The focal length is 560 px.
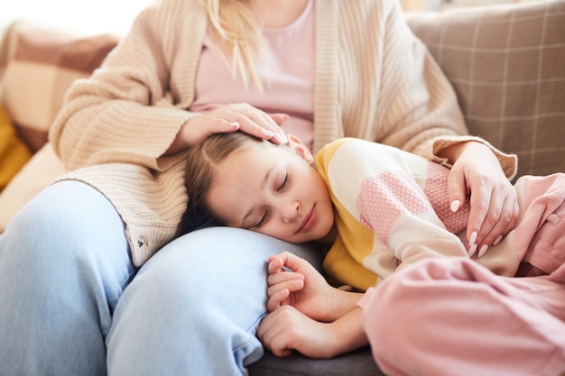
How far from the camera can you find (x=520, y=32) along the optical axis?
131 cm

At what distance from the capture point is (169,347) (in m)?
0.77

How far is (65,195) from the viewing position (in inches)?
38.0

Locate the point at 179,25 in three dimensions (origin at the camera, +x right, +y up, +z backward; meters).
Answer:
(-0.25, 0.40, -1.38)

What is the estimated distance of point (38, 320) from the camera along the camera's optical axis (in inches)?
33.7

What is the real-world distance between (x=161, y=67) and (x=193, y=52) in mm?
107

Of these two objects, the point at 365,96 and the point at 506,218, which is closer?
the point at 506,218

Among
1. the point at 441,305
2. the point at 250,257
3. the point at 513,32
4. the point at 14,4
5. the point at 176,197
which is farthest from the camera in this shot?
the point at 14,4

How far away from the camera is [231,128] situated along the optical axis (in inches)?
43.4

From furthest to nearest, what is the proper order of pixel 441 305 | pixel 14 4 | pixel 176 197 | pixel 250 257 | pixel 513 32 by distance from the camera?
pixel 14 4 > pixel 513 32 > pixel 176 197 > pixel 250 257 > pixel 441 305

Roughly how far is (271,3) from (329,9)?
15cm

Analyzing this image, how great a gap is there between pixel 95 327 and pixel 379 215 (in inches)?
19.7

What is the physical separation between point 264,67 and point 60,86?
738mm

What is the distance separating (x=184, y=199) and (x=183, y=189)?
3cm

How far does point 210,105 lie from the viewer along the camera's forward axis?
4.44 ft

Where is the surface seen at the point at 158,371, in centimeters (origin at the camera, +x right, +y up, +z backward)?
(-17, -25, -77)

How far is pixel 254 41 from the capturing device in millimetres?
1355

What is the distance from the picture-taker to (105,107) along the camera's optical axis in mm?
1294

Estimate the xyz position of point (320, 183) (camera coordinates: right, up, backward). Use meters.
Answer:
(0.08, 0.01, -1.11)

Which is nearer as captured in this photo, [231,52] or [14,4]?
[231,52]

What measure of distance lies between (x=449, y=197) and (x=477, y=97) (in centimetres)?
48

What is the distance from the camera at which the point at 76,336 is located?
876 millimetres

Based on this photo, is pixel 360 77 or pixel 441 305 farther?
pixel 360 77
